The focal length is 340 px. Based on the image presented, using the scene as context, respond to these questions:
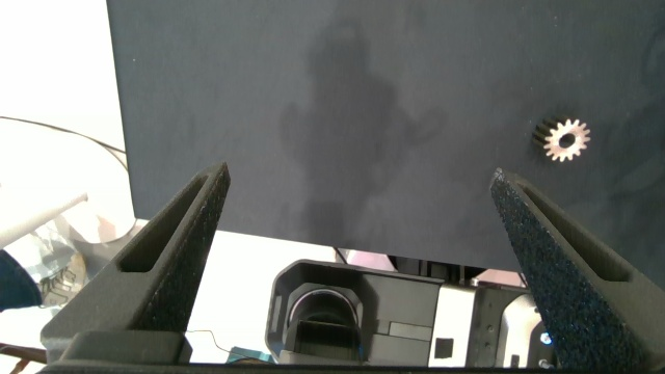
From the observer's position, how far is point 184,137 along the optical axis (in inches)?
14.29

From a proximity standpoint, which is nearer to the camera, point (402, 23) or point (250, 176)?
point (402, 23)

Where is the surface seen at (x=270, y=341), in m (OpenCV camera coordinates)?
(-0.085, 0.214, 0.464)

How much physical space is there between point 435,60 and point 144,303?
32.4 cm

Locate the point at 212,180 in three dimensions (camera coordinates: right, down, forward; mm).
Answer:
(-40, -2, 111)

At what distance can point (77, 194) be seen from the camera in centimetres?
117.0

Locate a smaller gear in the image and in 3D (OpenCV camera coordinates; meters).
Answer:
(566, 139), at (0.232, -0.046, 0.330)

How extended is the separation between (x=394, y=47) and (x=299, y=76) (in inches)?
3.75

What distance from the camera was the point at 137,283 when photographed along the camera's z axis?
7.2 cm

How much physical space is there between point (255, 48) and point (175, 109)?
0.354 feet

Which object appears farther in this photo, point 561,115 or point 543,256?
point 561,115

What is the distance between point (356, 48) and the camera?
12.66 inches

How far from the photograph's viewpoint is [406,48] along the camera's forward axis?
31.9 centimetres

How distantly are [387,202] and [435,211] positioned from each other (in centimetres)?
5.7

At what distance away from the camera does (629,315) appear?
0.068 meters

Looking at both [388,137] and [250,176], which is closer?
[388,137]

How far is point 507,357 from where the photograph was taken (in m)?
0.485

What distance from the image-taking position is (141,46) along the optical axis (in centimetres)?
32.8
